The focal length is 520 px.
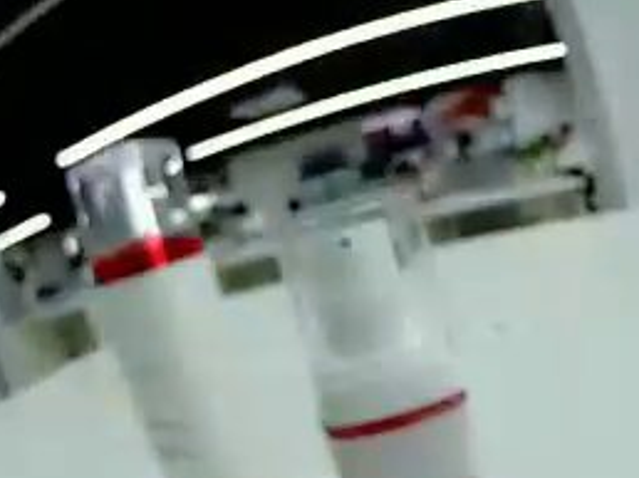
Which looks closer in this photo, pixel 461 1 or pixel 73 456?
pixel 73 456

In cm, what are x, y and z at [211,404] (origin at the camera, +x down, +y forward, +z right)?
(5.9, 18.3, -4.0)

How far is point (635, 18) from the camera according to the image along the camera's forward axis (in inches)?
86.38

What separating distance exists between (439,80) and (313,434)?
4.278m

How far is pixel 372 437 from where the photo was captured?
89mm

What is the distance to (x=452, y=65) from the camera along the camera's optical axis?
4.135 meters

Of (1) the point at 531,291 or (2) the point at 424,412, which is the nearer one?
(2) the point at 424,412

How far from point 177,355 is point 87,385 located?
51.6 centimetres

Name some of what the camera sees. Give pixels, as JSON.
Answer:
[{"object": "red band", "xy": [149, 256]}]

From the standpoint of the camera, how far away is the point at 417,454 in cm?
8.9

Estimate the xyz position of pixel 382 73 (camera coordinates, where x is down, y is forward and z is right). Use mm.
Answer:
(-1414, 4297, 503)

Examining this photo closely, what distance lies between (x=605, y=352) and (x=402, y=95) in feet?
13.992

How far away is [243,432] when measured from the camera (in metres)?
0.190

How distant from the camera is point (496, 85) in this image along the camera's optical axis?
4.095m

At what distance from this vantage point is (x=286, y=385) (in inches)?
15.64

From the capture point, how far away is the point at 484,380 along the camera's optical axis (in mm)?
295

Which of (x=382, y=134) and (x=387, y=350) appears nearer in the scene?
(x=387, y=350)

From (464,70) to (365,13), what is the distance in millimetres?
942
